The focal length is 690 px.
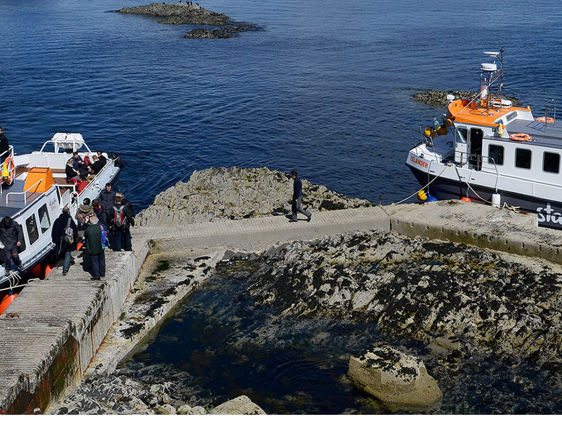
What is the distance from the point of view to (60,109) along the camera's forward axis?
137ft

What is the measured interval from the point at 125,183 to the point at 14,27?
57380mm

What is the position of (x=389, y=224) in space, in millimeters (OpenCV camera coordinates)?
(2973, 380, 19322)

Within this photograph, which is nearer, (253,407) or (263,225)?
(253,407)

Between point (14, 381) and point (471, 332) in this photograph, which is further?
point (471, 332)

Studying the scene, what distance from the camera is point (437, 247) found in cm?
1804

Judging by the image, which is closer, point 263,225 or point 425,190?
point 263,225

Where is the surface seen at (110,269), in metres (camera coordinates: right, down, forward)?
(-3.84, 1.32, 15.40)

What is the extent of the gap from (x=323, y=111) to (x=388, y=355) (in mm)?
29972

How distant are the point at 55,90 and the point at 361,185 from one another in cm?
2654

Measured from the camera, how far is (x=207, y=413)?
465 inches

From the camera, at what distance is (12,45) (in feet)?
212

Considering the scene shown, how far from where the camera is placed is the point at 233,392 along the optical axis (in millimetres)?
13188

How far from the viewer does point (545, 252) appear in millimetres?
17431

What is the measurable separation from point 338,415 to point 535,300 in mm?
6032

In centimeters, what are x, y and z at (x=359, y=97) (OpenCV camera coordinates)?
(507, -727, 4507)

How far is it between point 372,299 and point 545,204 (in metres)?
7.35

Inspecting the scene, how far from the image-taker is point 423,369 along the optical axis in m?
12.8

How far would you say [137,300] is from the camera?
16.2 m

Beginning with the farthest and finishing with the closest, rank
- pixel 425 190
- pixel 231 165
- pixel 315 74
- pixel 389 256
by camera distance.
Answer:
pixel 315 74
pixel 231 165
pixel 425 190
pixel 389 256

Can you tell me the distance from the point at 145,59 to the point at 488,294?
48336mm

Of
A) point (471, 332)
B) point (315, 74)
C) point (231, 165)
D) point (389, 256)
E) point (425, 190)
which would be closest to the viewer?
point (471, 332)

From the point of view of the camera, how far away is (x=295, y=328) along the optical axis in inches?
602
